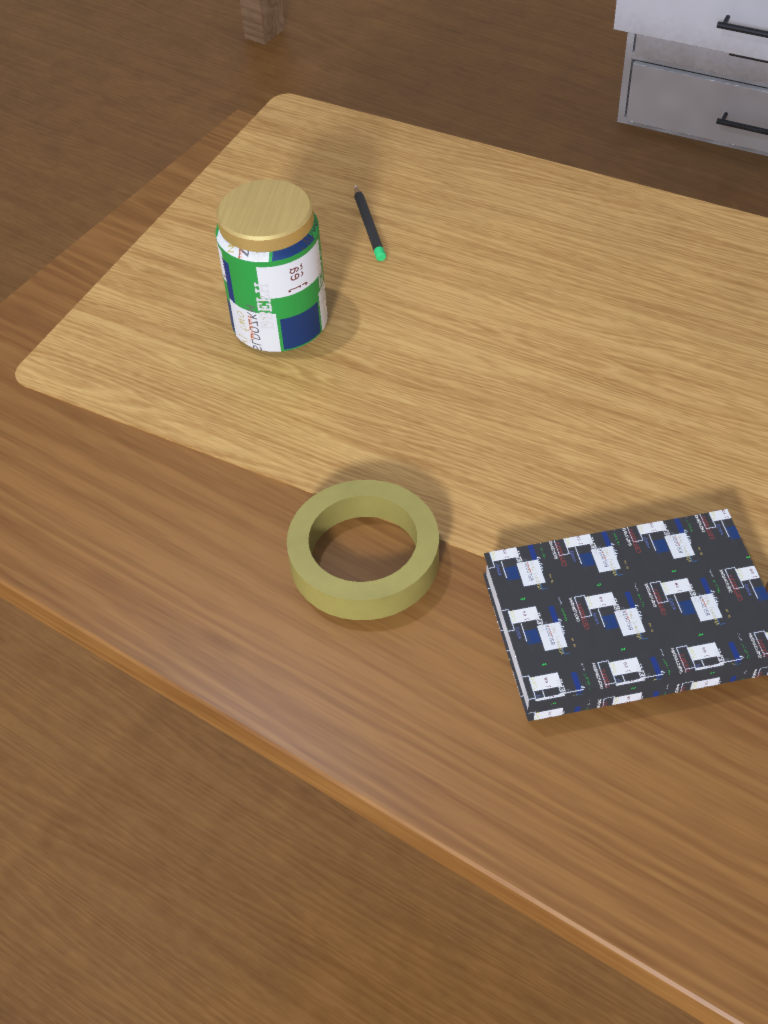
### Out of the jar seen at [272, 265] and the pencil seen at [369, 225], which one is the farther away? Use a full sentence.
Of the jar seen at [272, 265] and the pencil seen at [369, 225], the one farther from the camera is the pencil.

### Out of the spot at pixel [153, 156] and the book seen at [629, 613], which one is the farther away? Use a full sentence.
Of the spot at pixel [153, 156] and the book seen at [629, 613], the one farther from the camera is the spot at pixel [153, 156].

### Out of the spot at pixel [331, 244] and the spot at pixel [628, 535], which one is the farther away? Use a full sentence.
Of the spot at pixel [331, 244] and the spot at pixel [628, 535], the one farther from the camera is the spot at pixel [331, 244].

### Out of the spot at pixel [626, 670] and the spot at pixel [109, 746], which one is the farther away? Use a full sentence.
Of the spot at pixel [626, 670] and the spot at pixel [109, 746], the one farther from the camera is the spot at pixel [109, 746].

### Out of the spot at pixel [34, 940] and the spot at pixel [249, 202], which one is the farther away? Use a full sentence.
Of the spot at pixel [34, 940] and the spot at pixel [249, 202], the one farther from the camera is the spot at pixel [34, 940].

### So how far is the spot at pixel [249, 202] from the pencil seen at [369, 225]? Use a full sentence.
The vector from the spot at pixel [249, 202] to the pencil seen at [369, 225] has a length of 0.177 m.

